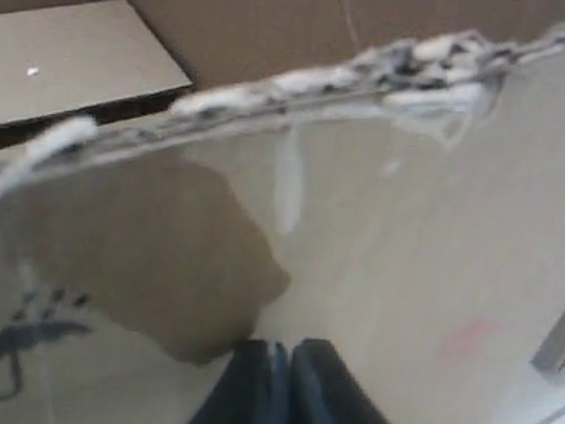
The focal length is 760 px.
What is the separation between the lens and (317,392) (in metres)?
0.097

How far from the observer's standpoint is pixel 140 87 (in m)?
0.398

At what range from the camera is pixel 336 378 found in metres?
0.101

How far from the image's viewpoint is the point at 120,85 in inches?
15.61

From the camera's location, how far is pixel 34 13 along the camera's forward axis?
43.5 centimetres

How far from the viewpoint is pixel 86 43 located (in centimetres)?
42.0

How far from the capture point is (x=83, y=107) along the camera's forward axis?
38.1 centimetres

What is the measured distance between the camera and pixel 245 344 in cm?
11.3

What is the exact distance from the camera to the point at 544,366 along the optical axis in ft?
1.001
